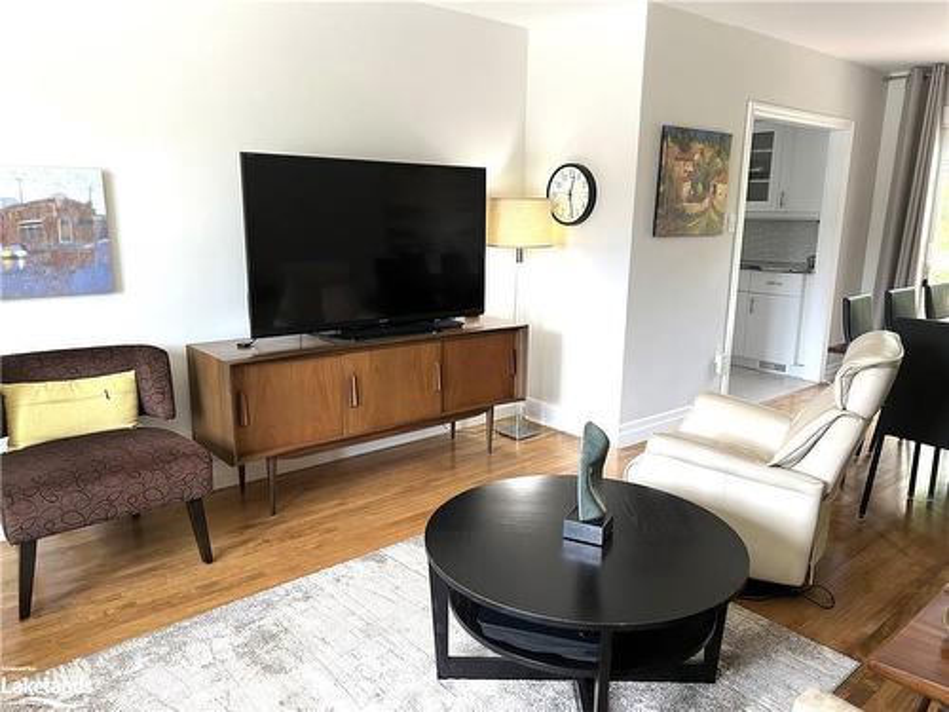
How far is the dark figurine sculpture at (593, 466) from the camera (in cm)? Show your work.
Opposite edges: (595, 422), (590, 523)
Real span ≈ 29.0 cm
Span in the image = √((595 - 590)² + (523 - 422)²) = 101 px
Focal length ≈ 690 px
Distance from the camera = focal length × real span / span in the image = 690 × 29.0 / 101 = 198.1 cm
